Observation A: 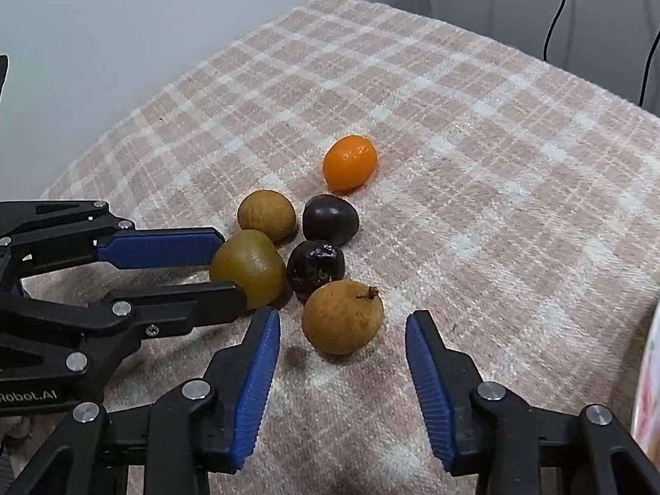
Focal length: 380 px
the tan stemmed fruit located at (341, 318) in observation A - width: 1.2 in.
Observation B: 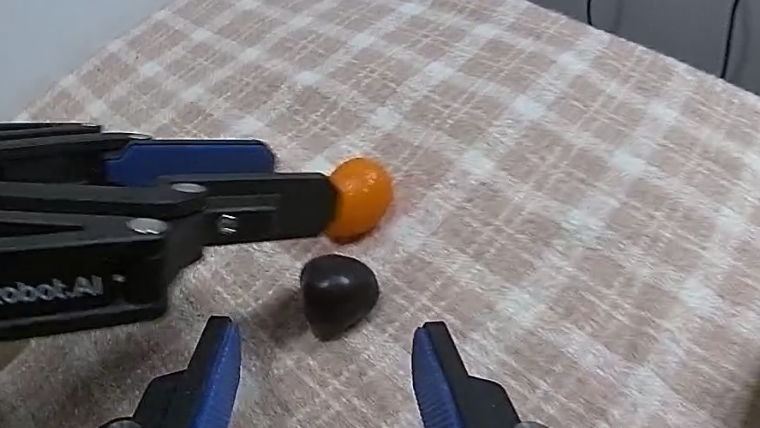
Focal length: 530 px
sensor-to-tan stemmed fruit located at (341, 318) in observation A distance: 4.9 in.
